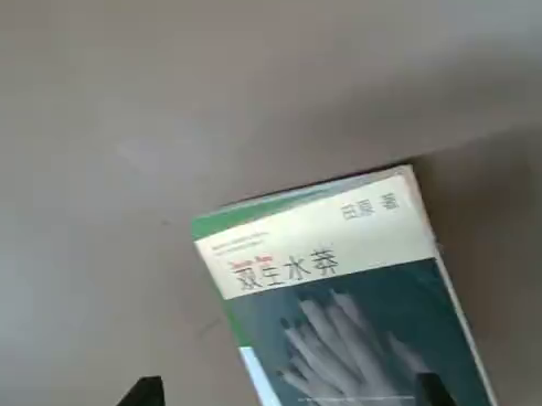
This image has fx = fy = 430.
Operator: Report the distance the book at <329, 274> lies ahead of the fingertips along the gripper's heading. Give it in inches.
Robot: Roughly 5 inches ahead of the tips.
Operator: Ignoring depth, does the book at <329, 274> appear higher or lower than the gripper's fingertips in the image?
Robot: In the image, the book at <329, 274> appears higher than the gripper's fingertips.
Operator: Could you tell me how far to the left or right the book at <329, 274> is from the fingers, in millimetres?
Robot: Something like 16 millimetres right.
